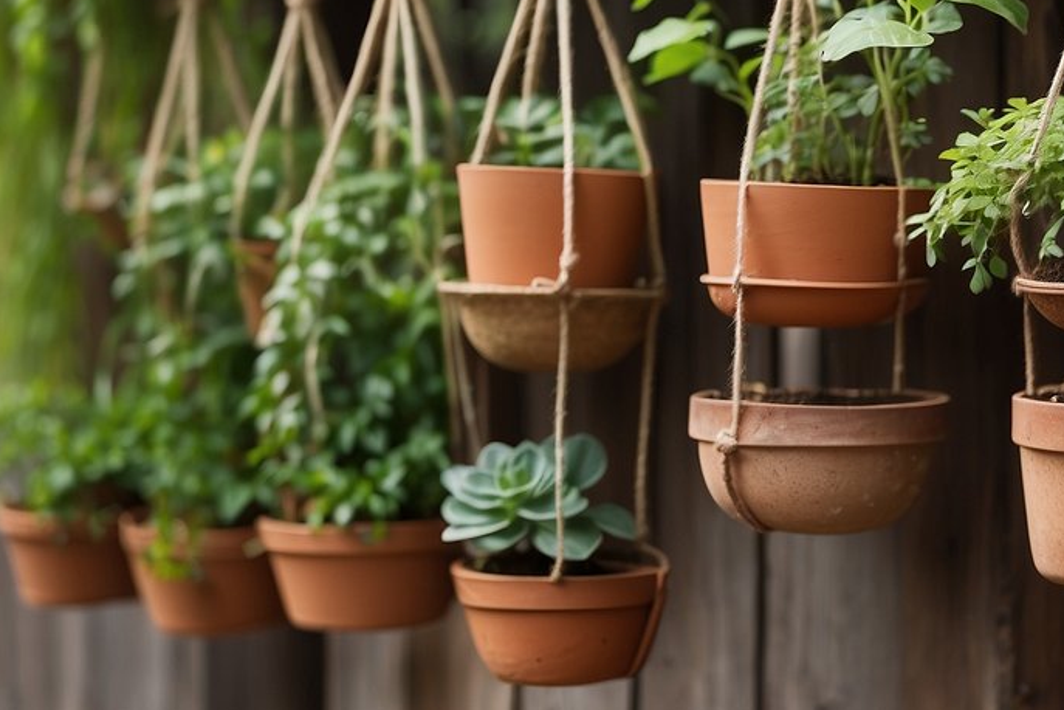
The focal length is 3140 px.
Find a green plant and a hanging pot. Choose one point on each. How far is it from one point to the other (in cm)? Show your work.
Green plant: at (855, 20), depth ~ 200.3 cm
Hanging pot: at (820, 456), depth ~ 206.7 cm
Difference across the image ~ 28.2 cm
Depth difference = 206.7 - 200.3 = 6.4 cm
Total distance = sqrt(difference across the image**2 + depth difference**2) = sqrt(28.2**2 + 6.4**2) = 28.9 cm
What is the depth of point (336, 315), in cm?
253.1
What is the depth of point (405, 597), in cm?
252.5
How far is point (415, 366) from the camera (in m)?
2.563
